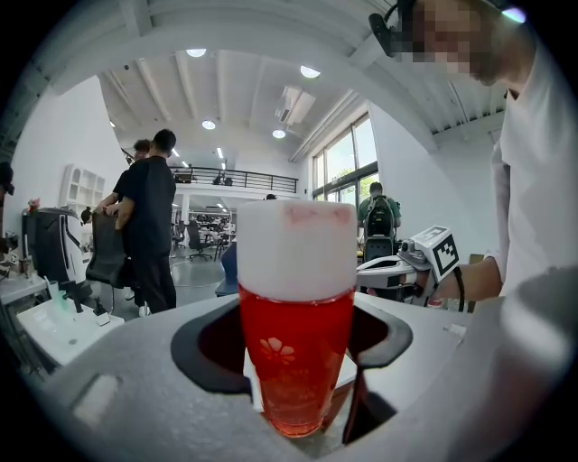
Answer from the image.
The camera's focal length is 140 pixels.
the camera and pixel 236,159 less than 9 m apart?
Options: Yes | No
Yes
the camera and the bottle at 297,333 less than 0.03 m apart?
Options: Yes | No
No
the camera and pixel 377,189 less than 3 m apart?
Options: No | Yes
Yes
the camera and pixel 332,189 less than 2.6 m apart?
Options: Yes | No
No
